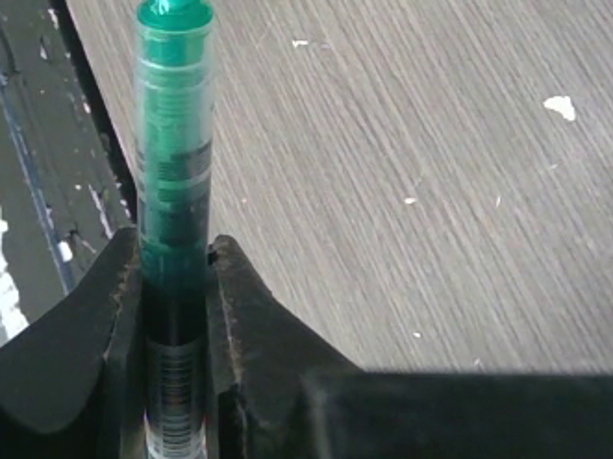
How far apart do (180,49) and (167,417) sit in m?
0.06

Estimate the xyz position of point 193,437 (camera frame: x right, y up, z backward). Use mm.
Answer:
(-18, -32, -126)

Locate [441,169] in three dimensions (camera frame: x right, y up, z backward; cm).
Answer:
(4.7, 2.2, -29.6)

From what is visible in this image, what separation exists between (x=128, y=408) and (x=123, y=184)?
30.3cm

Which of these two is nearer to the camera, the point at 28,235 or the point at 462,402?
the point at 462,402

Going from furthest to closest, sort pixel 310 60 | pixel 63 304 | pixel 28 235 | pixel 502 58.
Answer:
pixel 28 235 > pixel 310 60 > pixel 502 58 > pixel 63 304

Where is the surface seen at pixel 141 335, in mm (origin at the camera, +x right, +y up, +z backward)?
(-24, -15, -116)

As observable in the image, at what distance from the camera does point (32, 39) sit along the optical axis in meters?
0.42

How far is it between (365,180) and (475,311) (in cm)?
6.2

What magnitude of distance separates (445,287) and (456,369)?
0.03m

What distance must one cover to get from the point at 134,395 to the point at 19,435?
0.209 feet

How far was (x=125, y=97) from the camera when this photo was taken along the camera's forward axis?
384 mm

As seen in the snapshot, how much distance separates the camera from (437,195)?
297mm

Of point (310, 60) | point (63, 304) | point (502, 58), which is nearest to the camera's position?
point (63, 304)

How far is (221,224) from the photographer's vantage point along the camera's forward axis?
0.36 meters

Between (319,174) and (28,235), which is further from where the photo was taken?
(28,235)

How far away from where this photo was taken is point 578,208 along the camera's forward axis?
271mm

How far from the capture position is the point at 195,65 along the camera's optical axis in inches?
3.54

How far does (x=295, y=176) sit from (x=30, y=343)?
0.25 metres

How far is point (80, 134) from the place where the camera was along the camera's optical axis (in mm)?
405

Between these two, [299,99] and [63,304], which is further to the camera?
[299,99]

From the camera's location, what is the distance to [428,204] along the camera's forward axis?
0.30m

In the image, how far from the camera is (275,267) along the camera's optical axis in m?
0.34
